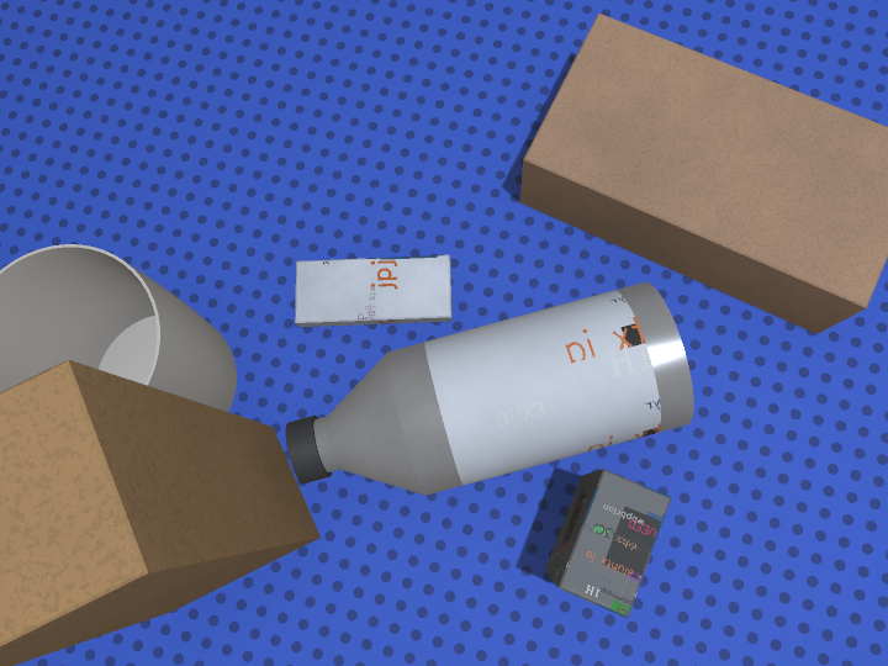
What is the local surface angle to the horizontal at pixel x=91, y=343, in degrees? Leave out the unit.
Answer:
86
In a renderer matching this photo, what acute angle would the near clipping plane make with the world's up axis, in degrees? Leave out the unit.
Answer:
77
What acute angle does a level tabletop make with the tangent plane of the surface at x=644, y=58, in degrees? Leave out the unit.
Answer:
0
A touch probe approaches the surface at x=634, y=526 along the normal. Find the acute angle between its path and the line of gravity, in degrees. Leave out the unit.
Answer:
0
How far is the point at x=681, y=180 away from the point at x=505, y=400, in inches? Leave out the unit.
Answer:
5
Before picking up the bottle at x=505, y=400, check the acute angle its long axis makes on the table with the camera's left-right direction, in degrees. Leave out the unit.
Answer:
15
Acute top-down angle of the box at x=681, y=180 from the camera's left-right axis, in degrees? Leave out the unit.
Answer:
27
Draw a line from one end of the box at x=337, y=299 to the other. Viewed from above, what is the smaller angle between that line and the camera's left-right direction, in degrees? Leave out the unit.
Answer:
1
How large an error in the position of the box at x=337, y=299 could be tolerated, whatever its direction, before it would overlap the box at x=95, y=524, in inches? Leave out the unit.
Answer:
2
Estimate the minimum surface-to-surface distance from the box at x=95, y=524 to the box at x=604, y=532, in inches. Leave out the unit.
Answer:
4
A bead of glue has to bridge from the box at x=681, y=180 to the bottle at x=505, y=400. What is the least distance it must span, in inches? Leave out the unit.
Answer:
1
